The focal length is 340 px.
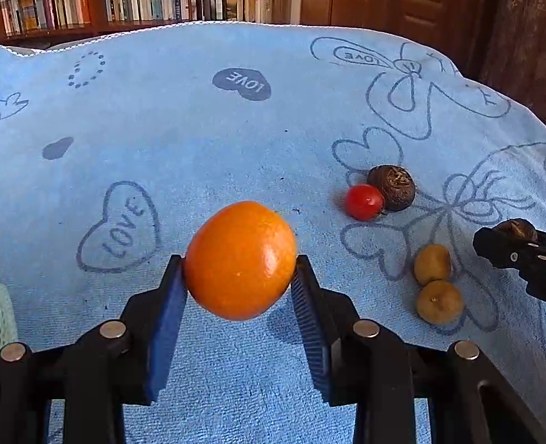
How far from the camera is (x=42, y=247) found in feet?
0.641

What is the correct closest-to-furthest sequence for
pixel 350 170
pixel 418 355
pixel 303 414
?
pixel 418 355 → pixel 303 414 → pixel 350 170

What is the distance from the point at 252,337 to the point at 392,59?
0.459m

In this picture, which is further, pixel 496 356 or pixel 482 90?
pixel 482 90

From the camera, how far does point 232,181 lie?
0.259m

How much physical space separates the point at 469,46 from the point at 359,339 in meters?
1.560

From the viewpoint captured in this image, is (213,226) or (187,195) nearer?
(213,226)

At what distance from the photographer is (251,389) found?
16.0cm

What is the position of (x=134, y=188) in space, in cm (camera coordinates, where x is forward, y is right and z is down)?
(24.3, -10.5, -2.4)

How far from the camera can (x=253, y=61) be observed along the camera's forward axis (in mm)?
409

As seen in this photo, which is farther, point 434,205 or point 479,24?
point 479,24

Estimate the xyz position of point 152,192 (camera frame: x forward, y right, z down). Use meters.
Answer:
(0.243, -0.089, -0.021)

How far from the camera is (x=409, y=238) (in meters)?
0.236

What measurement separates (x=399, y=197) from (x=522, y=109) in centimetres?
31.8

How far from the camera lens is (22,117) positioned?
0.297 m

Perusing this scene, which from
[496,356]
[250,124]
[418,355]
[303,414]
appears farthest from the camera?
[250,124]

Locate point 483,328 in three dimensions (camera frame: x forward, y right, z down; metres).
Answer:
(0.187, 0.140, 0.074)

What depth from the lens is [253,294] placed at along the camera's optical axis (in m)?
0.108

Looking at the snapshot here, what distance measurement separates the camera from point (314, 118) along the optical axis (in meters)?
0.326

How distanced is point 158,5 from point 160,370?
4.801 feet

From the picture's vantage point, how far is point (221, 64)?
1.289 feet

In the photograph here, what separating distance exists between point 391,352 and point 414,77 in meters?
0.427

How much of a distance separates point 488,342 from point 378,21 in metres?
1.379
